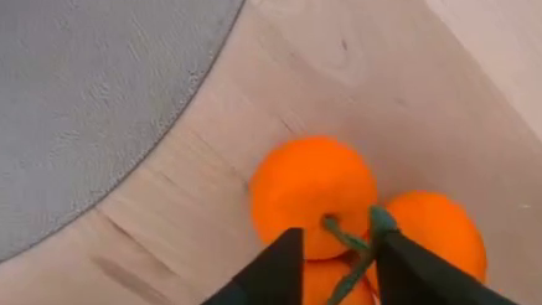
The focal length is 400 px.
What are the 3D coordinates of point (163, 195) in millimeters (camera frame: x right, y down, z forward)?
(-40, 16, 153)

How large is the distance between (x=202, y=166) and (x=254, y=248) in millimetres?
37

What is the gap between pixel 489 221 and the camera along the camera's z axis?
15.5 cm

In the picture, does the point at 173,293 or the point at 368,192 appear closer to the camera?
the point at 368,192

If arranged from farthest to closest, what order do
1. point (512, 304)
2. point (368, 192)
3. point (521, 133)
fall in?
point (521, 133)
point (368, 192)
point (512, 304)

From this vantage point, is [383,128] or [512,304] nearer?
[512,304]

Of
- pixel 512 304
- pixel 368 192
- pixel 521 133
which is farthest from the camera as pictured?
pixel 521 133

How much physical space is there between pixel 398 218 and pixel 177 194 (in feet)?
0.265

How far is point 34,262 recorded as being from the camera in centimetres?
15.9

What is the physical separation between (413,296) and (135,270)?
0.378 ft

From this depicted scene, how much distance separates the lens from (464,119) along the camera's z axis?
0.487 ft

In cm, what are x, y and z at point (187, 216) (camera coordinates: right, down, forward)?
(-3.1, 2.4, 15.4)

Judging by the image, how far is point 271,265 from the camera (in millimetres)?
77

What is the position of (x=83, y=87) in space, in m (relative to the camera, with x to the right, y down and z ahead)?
(-0.065, -0.022, 0.147)

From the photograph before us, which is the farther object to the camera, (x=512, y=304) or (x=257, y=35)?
(x=257, y=35)

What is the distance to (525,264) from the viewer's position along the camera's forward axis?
157mm

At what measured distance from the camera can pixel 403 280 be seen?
84 mm

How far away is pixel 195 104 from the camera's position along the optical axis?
14.9 cm

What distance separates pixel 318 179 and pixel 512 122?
0.085 metres

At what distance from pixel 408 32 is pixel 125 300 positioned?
0.149 metres

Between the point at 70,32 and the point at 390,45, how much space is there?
4.38 inches

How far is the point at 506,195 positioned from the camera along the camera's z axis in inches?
6.03

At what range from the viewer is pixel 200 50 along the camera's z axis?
14.4 centimetres
